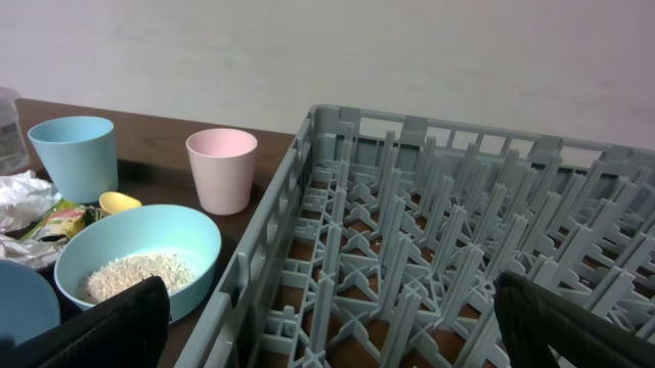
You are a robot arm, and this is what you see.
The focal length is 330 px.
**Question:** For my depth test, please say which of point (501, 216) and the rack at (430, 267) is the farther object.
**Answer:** point (501, 216)

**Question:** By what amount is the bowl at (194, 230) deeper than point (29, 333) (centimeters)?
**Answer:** 8.7

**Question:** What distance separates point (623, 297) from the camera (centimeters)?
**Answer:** 31.6

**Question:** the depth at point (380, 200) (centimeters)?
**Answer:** 41.9

